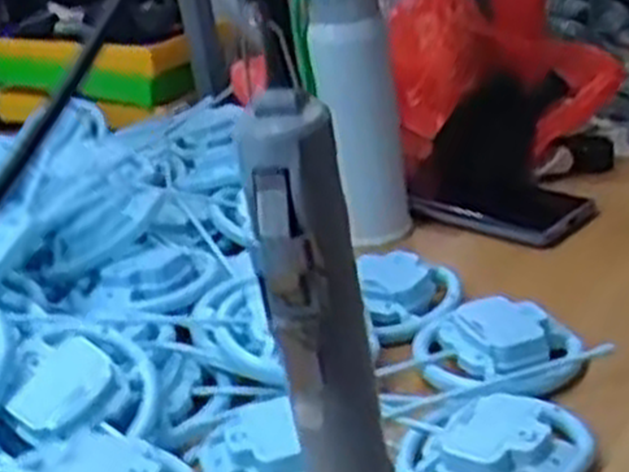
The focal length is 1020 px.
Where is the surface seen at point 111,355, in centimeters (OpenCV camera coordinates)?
(-12.3, 7.3, 62.1)

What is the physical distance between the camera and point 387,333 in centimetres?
70.3

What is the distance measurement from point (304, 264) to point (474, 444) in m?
0.260

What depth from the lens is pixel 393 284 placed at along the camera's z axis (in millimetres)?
729

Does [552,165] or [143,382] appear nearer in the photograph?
[143,382]

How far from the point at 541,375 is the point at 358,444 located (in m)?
0.283

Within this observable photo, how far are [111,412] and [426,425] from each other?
184 mm

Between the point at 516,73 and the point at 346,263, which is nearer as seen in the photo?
the point at 346,263

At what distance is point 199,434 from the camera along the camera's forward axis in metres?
0.609

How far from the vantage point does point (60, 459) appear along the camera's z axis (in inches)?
20.68

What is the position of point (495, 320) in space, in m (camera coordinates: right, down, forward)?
(0.117, 0.055, 0.659)

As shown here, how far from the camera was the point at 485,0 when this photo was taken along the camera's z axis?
3.085ft

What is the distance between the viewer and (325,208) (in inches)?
12.85

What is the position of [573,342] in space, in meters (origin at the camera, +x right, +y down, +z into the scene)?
(0.167, 0.068, 0.655)

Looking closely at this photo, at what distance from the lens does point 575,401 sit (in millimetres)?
639

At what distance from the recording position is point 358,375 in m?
0.354

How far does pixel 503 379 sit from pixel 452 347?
0.046 meters

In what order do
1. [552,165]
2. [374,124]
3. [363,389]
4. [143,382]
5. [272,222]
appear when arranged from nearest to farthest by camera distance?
[272,222]
[363,389]
[143,382]
[374,124]
[552,165]

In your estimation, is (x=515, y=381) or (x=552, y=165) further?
(x=552, y=165)

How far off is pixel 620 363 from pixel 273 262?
382 millimetres

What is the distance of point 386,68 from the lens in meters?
0.852

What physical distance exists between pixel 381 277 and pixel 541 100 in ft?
1.152

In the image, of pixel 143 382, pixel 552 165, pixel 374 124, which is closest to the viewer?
pixel 143 382
